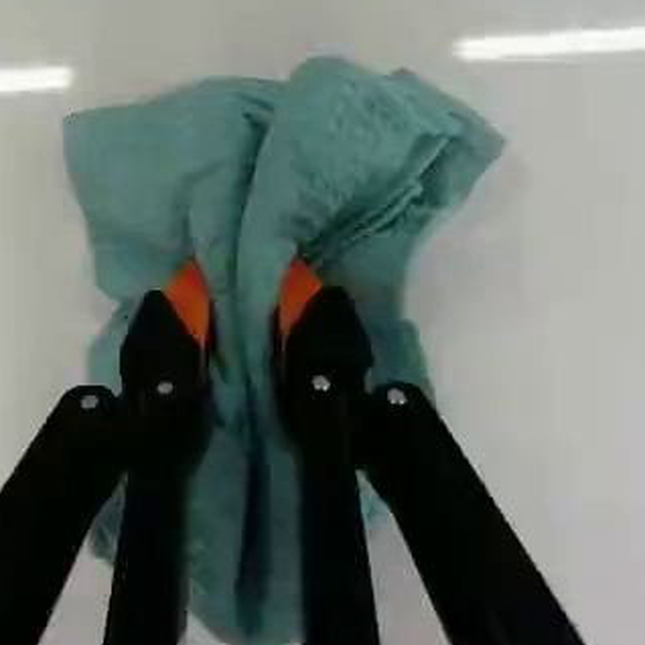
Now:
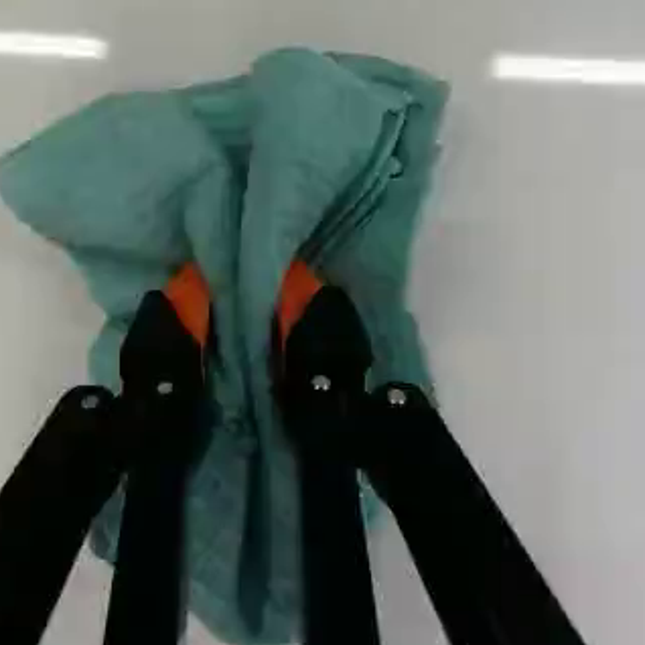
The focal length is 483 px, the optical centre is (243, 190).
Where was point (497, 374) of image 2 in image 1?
hidden
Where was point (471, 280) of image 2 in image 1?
hidden
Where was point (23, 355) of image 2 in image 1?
out of view
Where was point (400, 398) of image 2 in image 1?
on the gripper
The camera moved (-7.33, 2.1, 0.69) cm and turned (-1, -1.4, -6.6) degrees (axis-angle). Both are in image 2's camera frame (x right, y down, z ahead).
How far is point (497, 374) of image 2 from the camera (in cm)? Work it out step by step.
Match in image 1: hidden, so can't triangulate
Depth by eye ≈ 18.9 cm
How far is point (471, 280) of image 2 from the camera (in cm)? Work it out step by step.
Match in image 1: hidden, so can't triangulate
Depth by eye ≈ 19.6 cm
